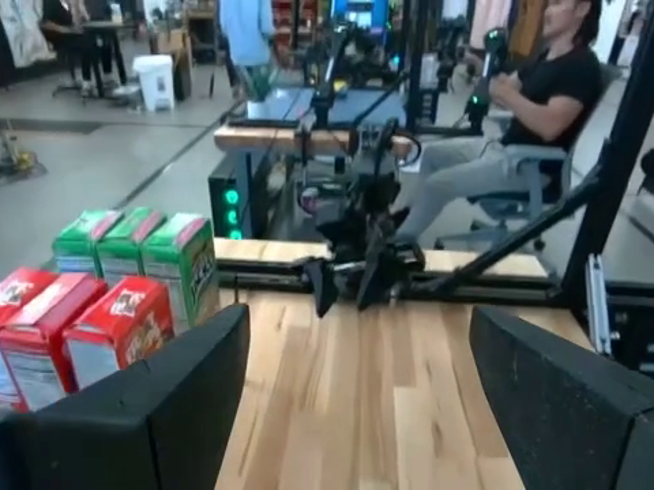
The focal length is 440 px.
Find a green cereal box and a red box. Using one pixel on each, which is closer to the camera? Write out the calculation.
Green cereal box: pixel (179, 259), depth ≈ 39.9 cm
Red box: pixel (121, 328), depth ≈ 30.0 cm
Depths: 30.0 < 39.9
Closer: red box
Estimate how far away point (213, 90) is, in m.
5.62
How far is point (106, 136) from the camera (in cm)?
443.9
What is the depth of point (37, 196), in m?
3.18
